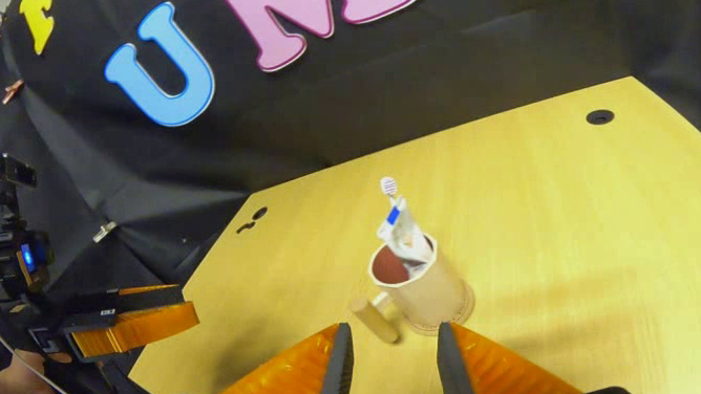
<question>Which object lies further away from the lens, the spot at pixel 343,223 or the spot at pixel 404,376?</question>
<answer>spot at pixel 343,223</answer>
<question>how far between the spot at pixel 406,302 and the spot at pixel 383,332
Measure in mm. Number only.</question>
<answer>56</answer>
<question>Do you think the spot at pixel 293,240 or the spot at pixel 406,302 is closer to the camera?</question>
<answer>spot at pixel 406,302</answer>
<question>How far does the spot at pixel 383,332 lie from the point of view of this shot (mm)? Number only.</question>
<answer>341</answer>
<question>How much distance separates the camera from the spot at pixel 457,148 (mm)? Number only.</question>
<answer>640</answer>
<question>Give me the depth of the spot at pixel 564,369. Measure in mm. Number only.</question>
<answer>216</answer>
